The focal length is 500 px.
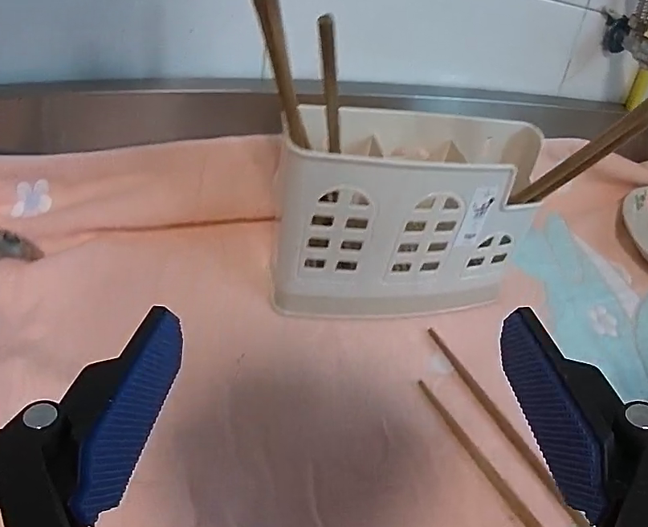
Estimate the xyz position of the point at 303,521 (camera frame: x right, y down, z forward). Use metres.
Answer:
(-0.013, 0.150, 0.259)

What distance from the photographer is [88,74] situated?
36.6 centimetres

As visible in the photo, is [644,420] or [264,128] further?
[264,128]

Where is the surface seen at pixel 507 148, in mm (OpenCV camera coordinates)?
(144, -87, 362)

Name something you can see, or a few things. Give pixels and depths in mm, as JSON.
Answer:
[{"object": "pink towel", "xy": [209, 388], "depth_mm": 314}, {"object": "cream utensil holder", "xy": [401, 227], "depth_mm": 321}]

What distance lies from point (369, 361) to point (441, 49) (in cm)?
29.0

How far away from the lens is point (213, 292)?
0.375 m

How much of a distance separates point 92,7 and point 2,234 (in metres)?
0.195

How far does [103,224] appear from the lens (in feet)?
1.281

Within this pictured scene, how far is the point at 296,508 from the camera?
0.264 meters

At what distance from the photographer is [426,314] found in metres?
0.388

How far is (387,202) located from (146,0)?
0.249 metres

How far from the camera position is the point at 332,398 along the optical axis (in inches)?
12.77

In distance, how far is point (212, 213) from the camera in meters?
0.419

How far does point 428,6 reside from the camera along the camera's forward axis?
389 millimetres

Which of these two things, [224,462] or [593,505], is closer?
[593,505]

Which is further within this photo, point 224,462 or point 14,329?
point 14,329

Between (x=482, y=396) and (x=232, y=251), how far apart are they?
8.97 inches
